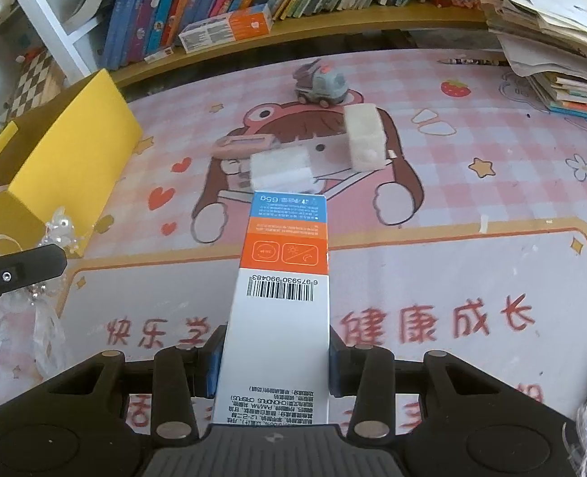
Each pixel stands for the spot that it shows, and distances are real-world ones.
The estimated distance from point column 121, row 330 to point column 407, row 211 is 0.26 metres.
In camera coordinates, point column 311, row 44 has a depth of 0.64 metres.
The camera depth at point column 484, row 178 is 0.26 metres.
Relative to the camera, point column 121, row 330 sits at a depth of 0.25 metres.
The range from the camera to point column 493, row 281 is 0.21 metres.
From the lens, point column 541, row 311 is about 0.19 metres away.
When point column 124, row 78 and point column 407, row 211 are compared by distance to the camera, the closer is point column 407, row 211.
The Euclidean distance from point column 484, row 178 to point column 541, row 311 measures 0.13 metres.
